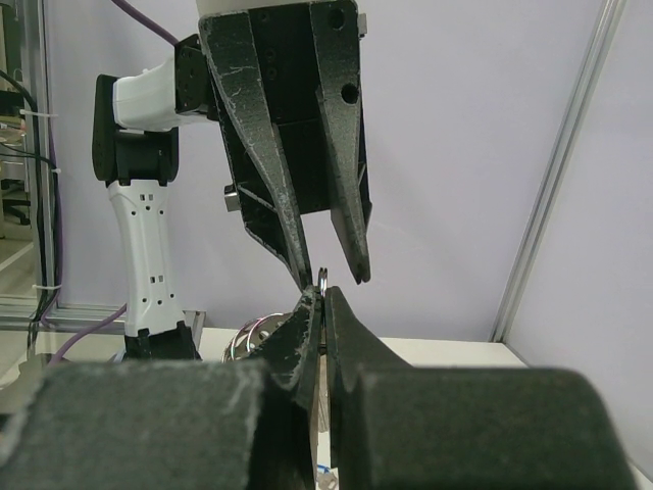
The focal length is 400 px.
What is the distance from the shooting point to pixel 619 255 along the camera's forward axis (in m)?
0.722

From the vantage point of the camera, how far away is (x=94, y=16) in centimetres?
64.2

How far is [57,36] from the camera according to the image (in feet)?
2.107

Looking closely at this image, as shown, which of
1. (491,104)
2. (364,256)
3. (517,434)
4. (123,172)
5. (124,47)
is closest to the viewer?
(517,434)

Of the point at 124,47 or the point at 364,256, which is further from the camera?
the point at 124,47

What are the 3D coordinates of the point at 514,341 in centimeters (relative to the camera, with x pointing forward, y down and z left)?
(96.5, 22.9, -45.7)

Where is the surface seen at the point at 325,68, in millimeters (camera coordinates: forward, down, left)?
(173, -78, 1)

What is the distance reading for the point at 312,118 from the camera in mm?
196

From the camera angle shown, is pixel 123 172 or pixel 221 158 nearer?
pixel 123 172

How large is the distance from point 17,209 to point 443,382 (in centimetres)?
351.1

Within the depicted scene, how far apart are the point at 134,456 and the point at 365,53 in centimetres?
80.5

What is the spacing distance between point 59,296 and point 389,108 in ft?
2.461

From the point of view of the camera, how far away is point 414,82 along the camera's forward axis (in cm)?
76.9

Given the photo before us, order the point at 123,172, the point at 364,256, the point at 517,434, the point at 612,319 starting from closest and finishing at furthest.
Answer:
the point at 517,434 → the point at 364,256 → the point at 123,172 → the point at 612,319

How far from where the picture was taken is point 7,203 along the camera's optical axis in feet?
8.981

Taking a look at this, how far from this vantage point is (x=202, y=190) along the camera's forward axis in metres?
0.768

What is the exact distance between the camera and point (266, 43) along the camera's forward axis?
0.176 m

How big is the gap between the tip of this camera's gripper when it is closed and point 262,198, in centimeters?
7.2

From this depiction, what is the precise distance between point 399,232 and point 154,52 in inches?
22.83

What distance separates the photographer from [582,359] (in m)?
0.775

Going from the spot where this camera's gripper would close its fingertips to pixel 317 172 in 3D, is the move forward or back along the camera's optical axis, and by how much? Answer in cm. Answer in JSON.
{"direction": "forward", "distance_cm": 6.2}

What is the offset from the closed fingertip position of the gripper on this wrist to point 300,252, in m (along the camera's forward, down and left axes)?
(0.005, -0.016, 0.009)

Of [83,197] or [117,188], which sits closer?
[117,188]

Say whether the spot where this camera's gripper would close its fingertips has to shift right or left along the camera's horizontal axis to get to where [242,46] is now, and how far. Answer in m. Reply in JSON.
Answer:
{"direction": "left", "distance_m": 0.035}

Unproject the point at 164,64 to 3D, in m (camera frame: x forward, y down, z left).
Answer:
(0.365, -0.170, 0.151)

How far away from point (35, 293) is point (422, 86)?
2.803 ft

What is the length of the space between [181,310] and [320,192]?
1.233 feet
